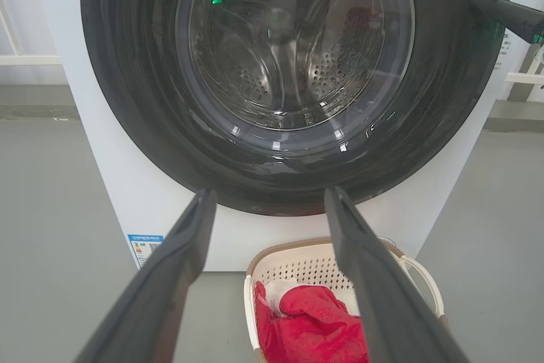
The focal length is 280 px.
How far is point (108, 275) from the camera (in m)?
0.571
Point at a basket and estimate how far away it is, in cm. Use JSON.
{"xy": [301, 260], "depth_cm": 53.9}
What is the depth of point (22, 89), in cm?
116.2
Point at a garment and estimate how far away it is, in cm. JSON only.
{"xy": [309, 335], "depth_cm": 46.4}
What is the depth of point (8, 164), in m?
0.822
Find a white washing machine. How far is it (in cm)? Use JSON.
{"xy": [340, 78], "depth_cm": 40.7}
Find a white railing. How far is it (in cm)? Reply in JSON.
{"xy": [19, 58], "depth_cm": 104.5}
